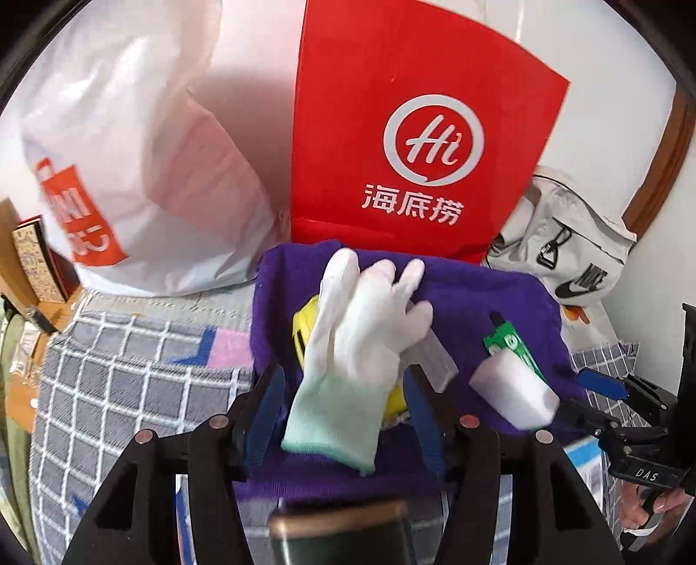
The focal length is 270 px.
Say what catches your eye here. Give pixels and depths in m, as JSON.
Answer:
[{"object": "purple fuzzy towel", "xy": [474, 304], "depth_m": 0.283}]

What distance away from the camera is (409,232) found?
25.3cm

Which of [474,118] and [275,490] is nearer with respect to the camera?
[275,490]

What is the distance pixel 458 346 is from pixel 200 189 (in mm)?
263

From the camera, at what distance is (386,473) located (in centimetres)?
15.7

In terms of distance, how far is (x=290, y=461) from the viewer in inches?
6.30

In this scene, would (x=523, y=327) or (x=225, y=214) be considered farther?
(x=523, y=327)

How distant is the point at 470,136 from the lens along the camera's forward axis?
168mm

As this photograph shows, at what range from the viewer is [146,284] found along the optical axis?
189mm

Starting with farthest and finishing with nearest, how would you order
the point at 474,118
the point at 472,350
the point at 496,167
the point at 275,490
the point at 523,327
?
1. the point at 523,327
2. the point at 472,350
3. the point at 496,167
4. the point at 474,118
5. the point at 275,490

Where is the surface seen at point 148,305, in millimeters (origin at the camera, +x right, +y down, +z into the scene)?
(-194, 3, 214)

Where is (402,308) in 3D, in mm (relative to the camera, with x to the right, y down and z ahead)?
(44, 5, 199)

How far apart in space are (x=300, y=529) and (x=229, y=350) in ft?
0.507

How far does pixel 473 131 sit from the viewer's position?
0.163 metres

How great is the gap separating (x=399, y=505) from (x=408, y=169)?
24.0cm

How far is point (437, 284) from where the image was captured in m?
0.279

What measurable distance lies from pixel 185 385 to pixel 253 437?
15.6 centimetres

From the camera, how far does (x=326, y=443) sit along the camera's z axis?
0.164 meters
